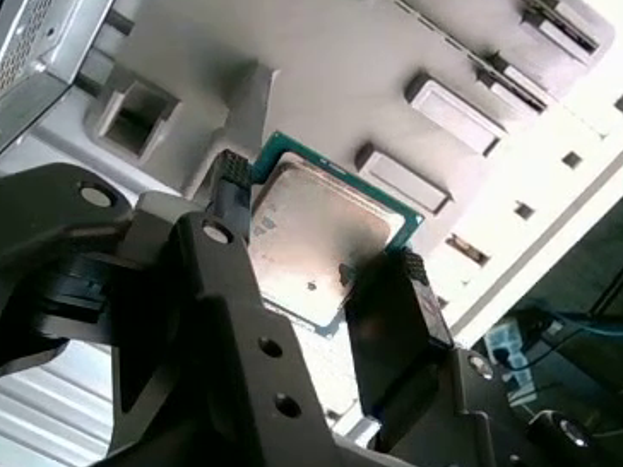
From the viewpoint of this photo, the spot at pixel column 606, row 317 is one hundred twenty-nine centimetres away.
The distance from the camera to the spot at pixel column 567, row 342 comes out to one hundred forty-six centimetres.
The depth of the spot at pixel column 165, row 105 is thirty-seven centimetres.
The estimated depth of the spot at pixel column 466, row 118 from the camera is thirty-eight centimetres.
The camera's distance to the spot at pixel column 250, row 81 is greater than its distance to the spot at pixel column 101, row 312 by twenty-four centimetres.
